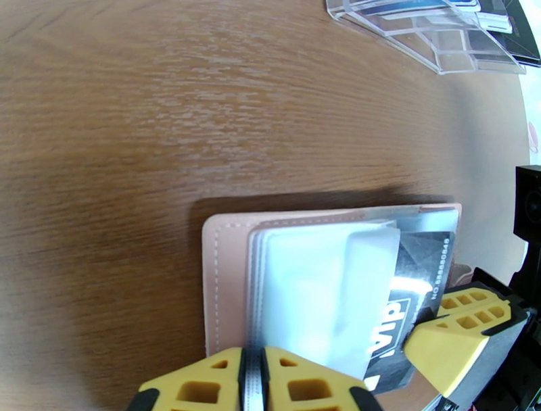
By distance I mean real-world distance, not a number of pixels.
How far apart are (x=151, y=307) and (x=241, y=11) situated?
10.0 centimetres

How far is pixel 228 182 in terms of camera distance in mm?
84

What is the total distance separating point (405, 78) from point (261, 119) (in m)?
0.085

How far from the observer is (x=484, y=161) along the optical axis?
16.5cm

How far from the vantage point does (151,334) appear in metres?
0.079

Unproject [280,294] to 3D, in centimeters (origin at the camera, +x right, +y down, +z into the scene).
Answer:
(0.7, 2.4, 8.4)

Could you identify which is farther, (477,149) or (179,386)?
(477,149)

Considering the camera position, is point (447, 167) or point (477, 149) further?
point (477, 149)

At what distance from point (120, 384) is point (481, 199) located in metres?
0.248

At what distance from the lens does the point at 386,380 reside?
10.7 centimetres

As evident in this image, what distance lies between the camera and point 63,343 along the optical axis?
6.6cm

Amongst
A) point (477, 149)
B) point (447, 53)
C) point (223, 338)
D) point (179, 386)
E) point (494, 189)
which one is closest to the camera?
point (179, 386)

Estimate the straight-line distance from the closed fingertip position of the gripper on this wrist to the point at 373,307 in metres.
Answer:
0.043

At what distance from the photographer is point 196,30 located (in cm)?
7.4

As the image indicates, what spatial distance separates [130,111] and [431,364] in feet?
0.486

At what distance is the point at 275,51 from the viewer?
85 mm

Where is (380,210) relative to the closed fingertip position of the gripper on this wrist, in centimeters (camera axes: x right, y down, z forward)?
(4.0, -4.9, 0.3)

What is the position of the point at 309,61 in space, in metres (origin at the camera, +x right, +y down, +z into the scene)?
(0.018, -0.055, 0.091)

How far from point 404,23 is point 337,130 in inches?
3.45

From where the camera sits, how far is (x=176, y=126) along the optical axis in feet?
0.249

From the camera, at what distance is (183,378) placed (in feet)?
0.219

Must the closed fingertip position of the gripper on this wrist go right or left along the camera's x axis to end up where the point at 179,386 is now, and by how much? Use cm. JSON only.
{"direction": "left", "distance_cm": 2.3}

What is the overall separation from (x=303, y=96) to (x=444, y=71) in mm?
114

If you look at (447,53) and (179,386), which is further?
(447,53)

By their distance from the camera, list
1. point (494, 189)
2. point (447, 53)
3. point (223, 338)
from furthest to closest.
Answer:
1. point (494, 189)
2. point (447, 53)
3. point (223, 338)

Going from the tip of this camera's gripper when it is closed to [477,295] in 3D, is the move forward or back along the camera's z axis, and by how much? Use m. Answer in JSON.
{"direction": "forward", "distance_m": 0.027}

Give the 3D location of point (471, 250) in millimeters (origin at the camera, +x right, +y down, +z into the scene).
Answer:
(160, 28, 165)
